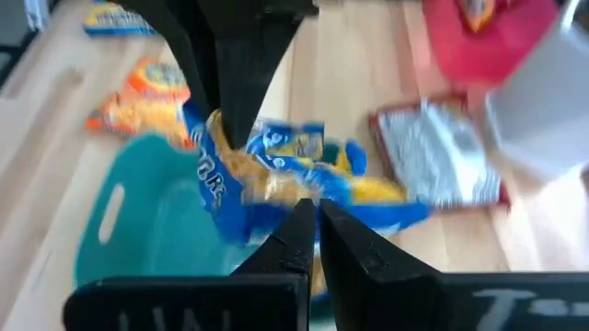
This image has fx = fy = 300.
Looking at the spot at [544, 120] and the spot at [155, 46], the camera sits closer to the spot at [544, 120].
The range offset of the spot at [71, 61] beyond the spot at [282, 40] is 26.1 cm.
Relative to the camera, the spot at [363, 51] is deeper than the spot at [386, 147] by 9.7 cm.
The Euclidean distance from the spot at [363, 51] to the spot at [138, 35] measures 32.2 cm.
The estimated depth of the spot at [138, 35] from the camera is 42.9 cm.
